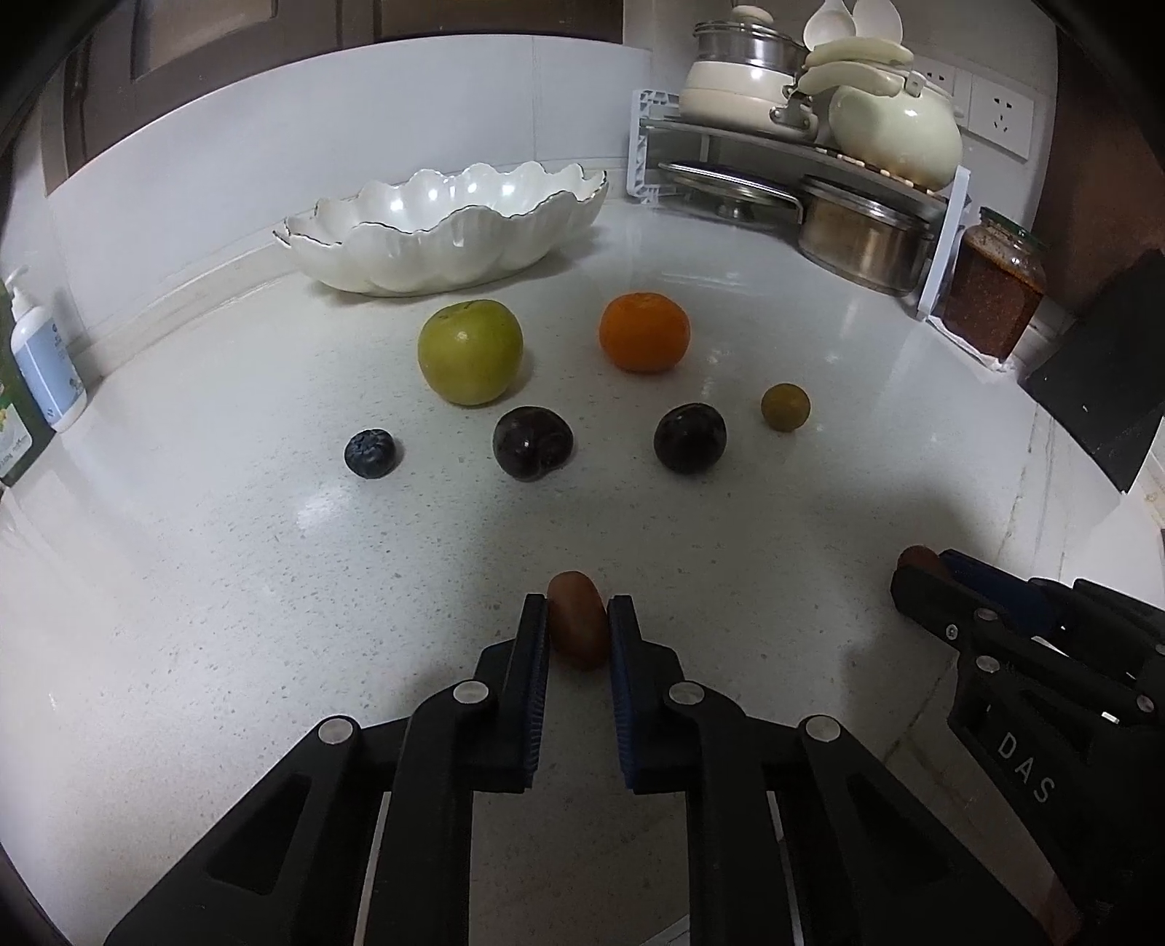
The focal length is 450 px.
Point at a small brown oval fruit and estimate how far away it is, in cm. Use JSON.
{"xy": [577, 634], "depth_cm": 11.4}
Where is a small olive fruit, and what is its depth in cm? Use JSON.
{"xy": [785, 406], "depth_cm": 18.2}
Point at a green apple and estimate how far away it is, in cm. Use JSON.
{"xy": [470, 351], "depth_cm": 17.2}
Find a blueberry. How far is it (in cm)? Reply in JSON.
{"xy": [372, 453], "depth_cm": 16.3}
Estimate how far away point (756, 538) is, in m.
0.152
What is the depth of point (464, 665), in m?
0.121
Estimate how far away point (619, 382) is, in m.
0.213
